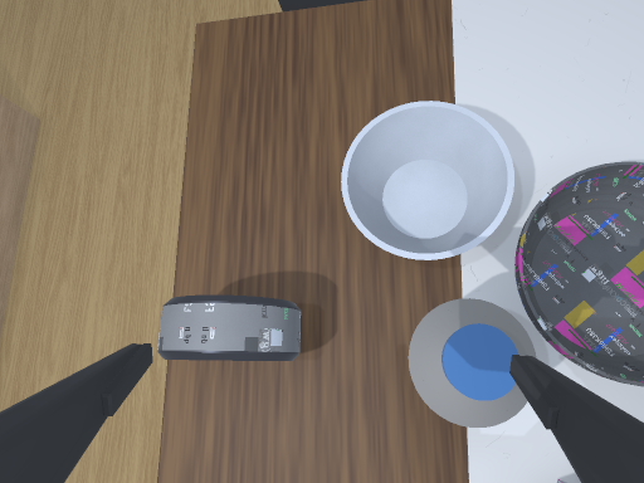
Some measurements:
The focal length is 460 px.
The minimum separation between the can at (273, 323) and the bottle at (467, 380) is 6.7 cm.
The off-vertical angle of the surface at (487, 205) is 26 degrees.
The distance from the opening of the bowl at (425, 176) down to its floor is 4.1 cm.
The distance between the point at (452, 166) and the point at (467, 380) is 18.0 cm.
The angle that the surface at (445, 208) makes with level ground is 0 degrees.
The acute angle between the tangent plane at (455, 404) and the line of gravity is 35 degrees.
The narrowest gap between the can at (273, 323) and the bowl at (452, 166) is 6.0 cm.
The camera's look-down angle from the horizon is 72 degrees.
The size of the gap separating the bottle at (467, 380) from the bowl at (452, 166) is 2.8 cm.
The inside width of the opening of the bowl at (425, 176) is 9.8 cm.
